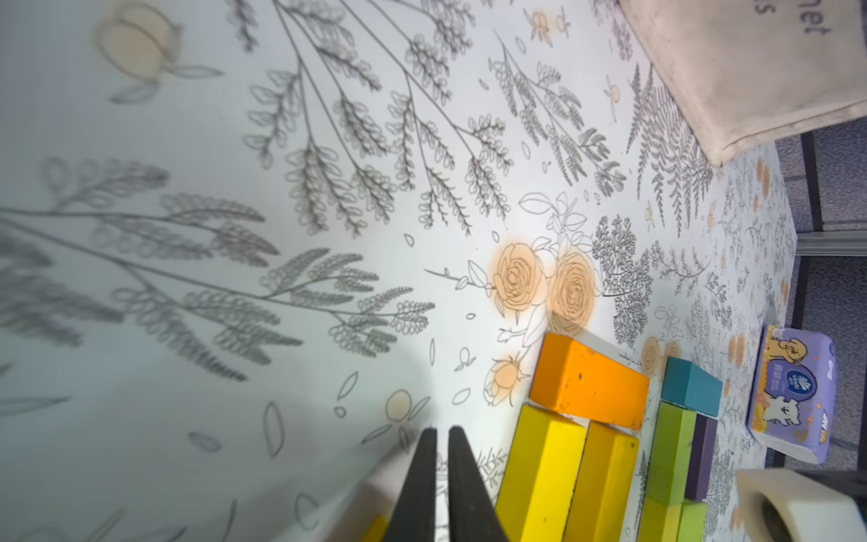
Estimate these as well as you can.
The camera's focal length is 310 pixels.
> Give the sideways, vertical and forward/back distances from the fingertips to the bright yellow block @ x=540, y=475. (in millimetres)
right 39 / down 31 / forward 9
> Tell the distance of the fingers tips to the orange block @ x=582, y=385. (in millimetres) Leave out the unit.
73
> Should you shift left or right to be lined up with the teal block @ x=691, y=388?
right
